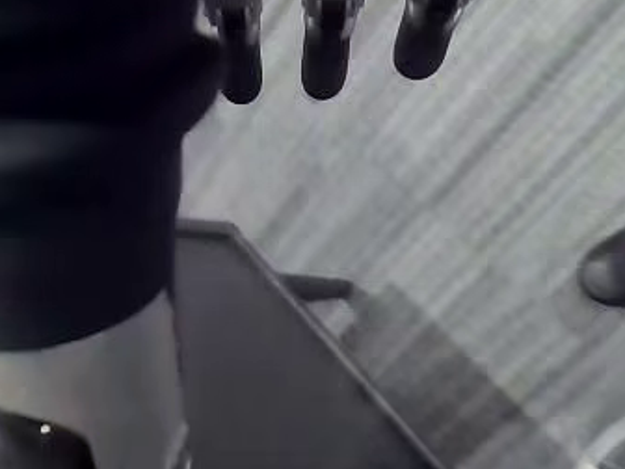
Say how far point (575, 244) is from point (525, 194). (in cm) 7
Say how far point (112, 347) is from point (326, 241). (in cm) 66
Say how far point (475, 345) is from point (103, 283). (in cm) 62
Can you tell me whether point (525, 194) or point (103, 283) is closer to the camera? point (103, 283)
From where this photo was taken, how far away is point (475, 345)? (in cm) 64
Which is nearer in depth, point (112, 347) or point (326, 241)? point (112, 347)
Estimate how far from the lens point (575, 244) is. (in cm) 61
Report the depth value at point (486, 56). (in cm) 66
